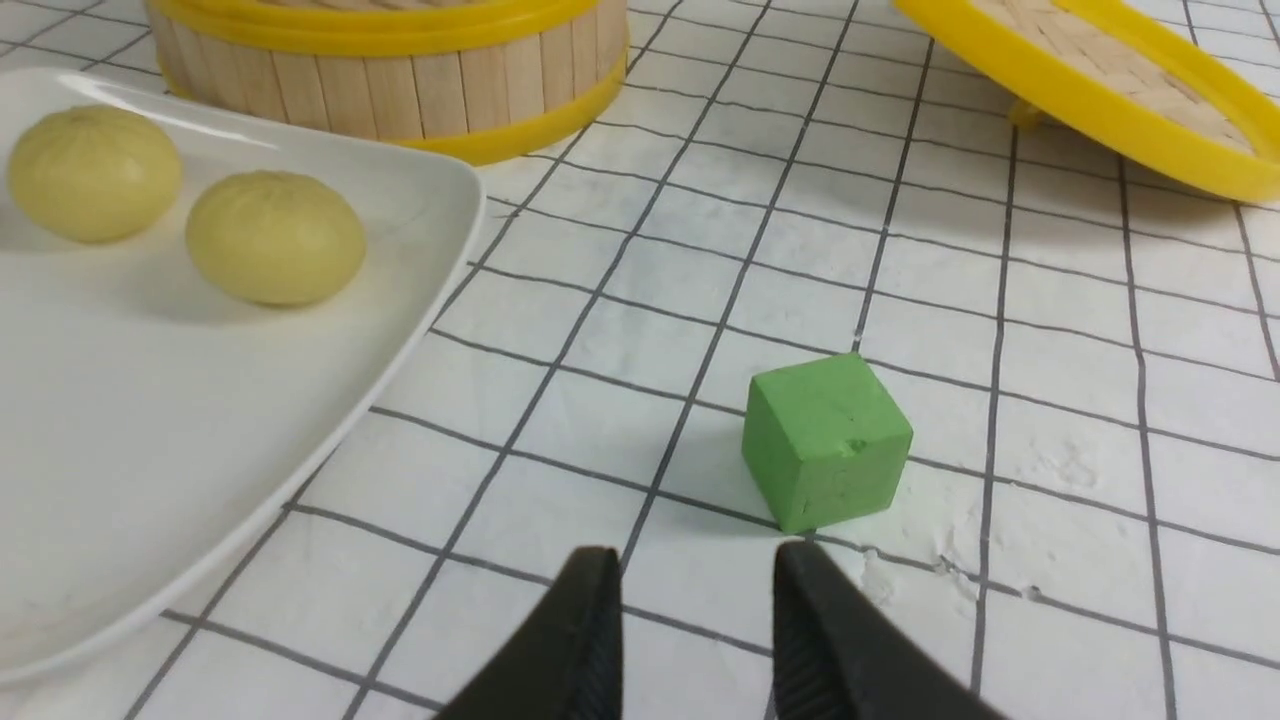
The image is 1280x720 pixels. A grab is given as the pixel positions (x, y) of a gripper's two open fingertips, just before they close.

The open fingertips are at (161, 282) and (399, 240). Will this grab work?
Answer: Yes

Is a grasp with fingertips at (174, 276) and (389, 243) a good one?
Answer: Yes

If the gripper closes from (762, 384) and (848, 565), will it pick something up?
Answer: Yes

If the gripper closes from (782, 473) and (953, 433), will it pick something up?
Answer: No

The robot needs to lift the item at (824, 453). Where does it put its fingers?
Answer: [[704, 395], [948, 548]]

